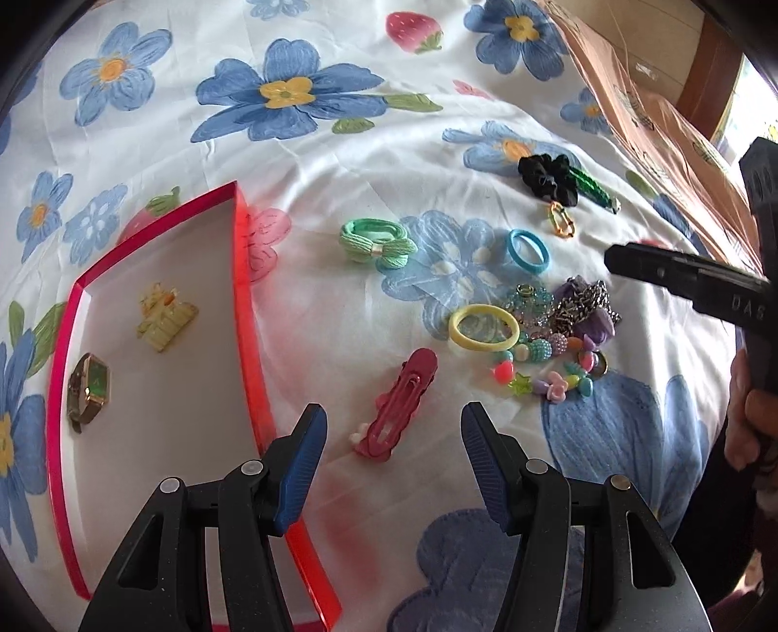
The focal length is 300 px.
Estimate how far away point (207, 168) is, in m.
0.233
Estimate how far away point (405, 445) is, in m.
0.133
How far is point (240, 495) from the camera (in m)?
0.060
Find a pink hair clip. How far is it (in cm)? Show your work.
Position in the image: (399, 404)
Opposite edges: (363, 456), (435, 353)
Apparent size = sqrt((435 - 363)^2 + (456 - 353)^2) = 126 px
True size ≈ 6.0 cm
Distance = focal length * true size / apparent size = 300 * 6.0 / 126 = 14.3 cm
